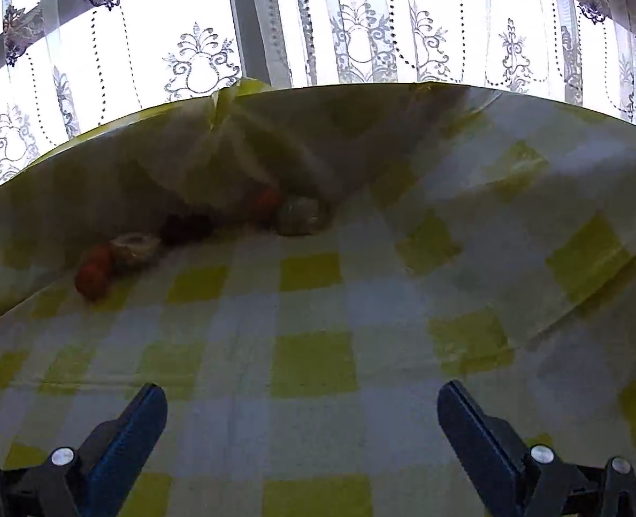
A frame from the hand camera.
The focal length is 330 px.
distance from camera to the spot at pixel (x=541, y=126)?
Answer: 24.4 centimetres.
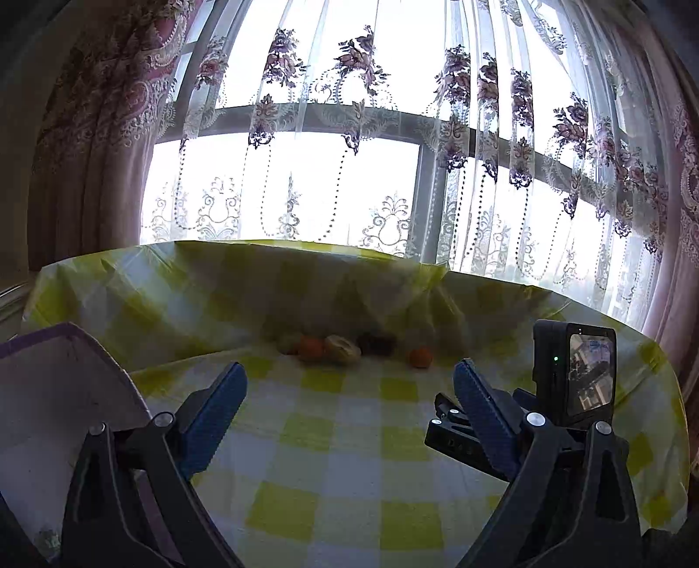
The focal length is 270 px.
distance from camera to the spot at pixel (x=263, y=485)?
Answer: 19.9 centimetres.
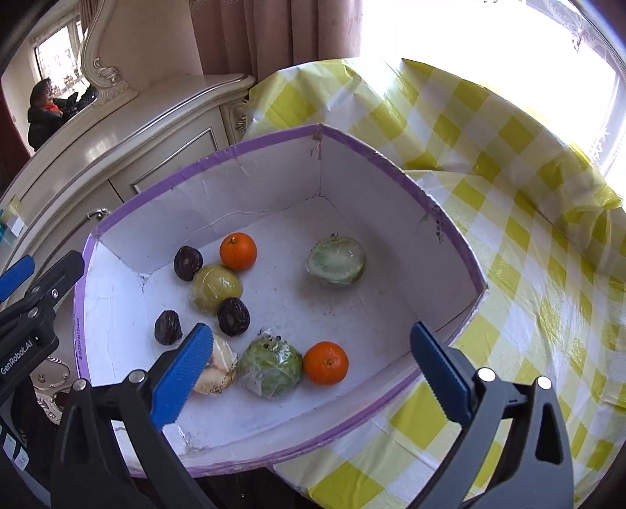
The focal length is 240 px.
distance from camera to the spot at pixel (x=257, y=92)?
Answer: 24.6 centimetres.
